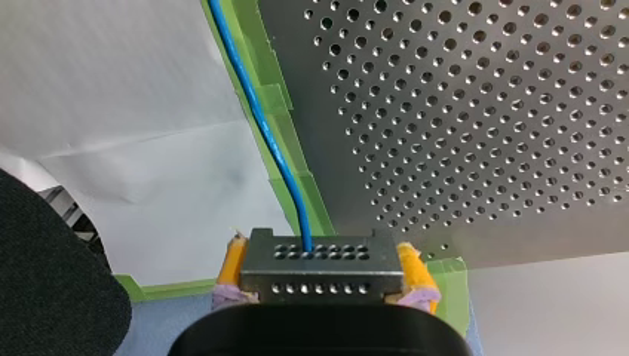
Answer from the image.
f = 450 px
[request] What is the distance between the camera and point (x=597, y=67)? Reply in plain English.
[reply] Point (x=597, y=67) sits about 31.6 cm away.
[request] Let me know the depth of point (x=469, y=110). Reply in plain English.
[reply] Looks like 35.1 cm.
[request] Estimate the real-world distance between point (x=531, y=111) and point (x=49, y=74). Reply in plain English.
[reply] Looks like 41.6 cm.
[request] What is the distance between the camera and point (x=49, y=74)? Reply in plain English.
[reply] Depth: 40.7 cm.
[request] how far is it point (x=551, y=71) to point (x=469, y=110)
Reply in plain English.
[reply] My estimate is 6.1 cm.
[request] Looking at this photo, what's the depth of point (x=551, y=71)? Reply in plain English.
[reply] Roughly 32.5 cm.
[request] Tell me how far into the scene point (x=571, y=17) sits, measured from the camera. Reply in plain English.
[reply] Maybe 29.9 cm.
